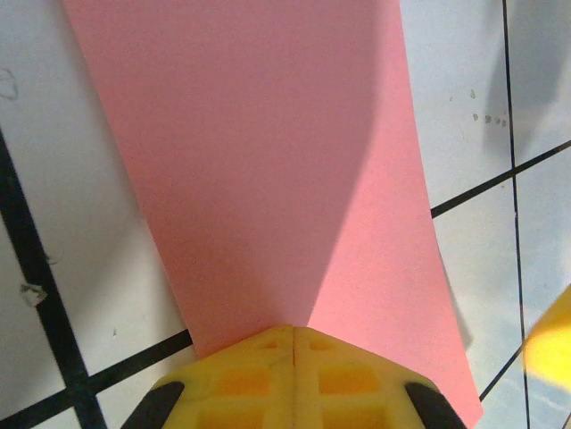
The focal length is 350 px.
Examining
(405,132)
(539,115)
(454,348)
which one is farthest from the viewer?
(539,115)

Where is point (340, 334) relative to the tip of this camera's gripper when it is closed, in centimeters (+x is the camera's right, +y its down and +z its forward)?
(1.6, 0.2, 1.4)

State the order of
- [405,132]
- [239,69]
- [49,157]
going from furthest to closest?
[405,132] → [239,69] → [49,157]

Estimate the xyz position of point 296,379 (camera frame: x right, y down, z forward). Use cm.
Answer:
(0.2, 3.0, 6.5)

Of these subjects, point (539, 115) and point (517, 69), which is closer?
point (517, 69)

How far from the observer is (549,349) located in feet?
0.40

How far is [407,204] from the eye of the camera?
125 millimetres

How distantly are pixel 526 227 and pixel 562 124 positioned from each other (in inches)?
3.12

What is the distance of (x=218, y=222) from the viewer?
0.08 metres

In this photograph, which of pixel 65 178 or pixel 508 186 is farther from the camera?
pixel 508 186

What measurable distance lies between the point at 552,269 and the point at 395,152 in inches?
6.98

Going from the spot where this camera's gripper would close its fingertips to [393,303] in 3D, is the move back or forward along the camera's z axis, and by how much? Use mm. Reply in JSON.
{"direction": "forward", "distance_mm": 29}

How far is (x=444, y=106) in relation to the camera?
0.14 m

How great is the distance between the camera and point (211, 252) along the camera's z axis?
0.263ft

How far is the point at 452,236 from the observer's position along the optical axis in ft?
0.48

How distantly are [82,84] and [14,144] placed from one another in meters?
0.01

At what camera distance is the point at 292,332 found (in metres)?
0.09

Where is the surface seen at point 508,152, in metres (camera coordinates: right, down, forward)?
(0.112, -0.032, 0.173)

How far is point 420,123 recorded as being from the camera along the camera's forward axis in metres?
0.13

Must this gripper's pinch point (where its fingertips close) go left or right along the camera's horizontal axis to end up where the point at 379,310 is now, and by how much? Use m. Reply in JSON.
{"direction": "right", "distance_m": 0.031}

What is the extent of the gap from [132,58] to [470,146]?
0.448 ft

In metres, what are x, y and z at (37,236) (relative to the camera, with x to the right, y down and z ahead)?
(-0.043, 0.003, 0.061)

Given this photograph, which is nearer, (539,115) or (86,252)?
(86,252)

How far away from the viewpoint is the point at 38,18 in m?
0.06

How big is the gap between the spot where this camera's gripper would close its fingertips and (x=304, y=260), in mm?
23

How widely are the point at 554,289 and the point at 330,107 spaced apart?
8.66 inches

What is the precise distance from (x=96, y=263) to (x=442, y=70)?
13.4 cm
